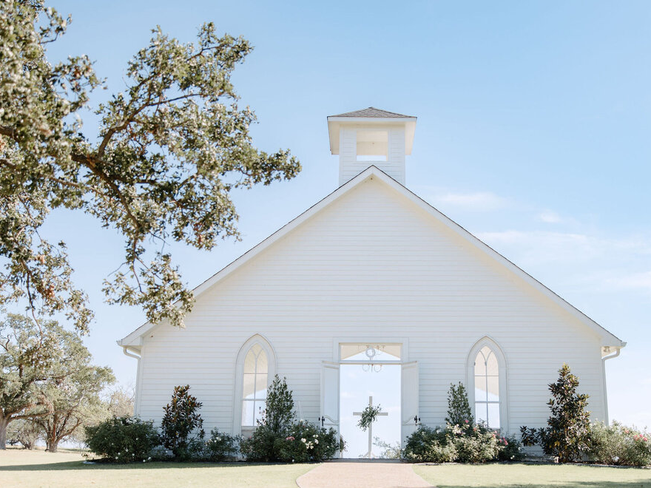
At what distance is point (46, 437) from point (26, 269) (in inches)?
1159

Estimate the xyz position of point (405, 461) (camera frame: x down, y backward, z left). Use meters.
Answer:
(5.45, -17.03, -1.99)

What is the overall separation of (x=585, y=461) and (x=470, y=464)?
3.37 m

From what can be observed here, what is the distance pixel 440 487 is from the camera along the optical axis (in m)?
10.8

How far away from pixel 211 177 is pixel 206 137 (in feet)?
1.87

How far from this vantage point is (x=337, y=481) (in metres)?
11.7

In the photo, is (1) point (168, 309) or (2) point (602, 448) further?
(2) point (602, 448)

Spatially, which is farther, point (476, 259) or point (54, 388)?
point (54, 388)

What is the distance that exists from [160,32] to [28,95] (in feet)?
7.54

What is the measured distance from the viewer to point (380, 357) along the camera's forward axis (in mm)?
19029

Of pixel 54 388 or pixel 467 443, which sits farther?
pixel 54 388

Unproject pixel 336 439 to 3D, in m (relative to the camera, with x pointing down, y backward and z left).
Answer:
(5.01, -17.54, -0.28)

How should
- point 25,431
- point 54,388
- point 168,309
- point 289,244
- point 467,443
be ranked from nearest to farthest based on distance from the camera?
point 168,309 → point 467,443 → point 289,244 → point 54,388 → point 25,431

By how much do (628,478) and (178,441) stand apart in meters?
10.8

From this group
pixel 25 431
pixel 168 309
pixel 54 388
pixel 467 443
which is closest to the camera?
pixel 168 309

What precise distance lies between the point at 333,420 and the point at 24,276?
8.81 meters

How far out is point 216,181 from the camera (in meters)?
9.73

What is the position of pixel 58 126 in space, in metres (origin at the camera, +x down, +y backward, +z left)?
(-1.41, -8.39, 3.19)

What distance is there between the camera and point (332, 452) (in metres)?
17.2

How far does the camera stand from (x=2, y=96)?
755 centimetres

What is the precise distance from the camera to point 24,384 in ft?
104

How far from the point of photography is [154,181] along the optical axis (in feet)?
32.0

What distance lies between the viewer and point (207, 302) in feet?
62.6
